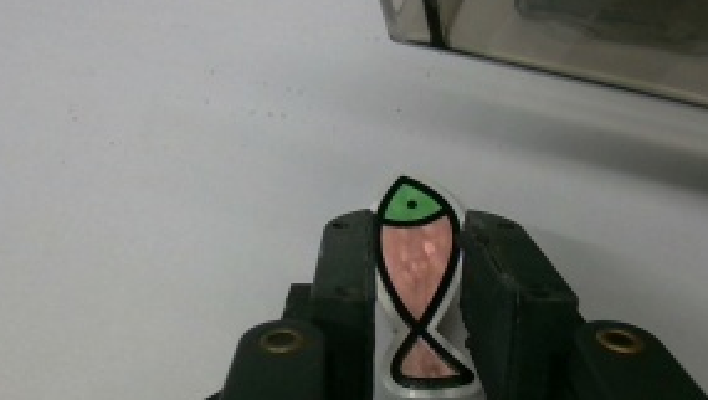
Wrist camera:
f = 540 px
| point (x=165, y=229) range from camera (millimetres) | 149 |
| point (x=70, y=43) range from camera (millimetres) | 188 |
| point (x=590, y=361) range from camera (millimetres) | 64 |
